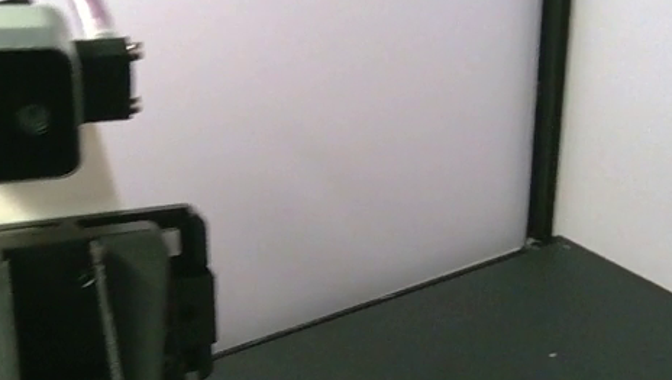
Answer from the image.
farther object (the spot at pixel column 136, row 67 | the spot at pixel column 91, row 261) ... spot at pixel column 136, row 67
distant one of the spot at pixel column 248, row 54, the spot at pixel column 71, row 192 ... spot at pixel column 248, row 54
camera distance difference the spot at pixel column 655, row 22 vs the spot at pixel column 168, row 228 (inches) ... 23
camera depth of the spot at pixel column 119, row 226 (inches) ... 7
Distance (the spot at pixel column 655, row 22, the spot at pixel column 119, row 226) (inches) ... 30
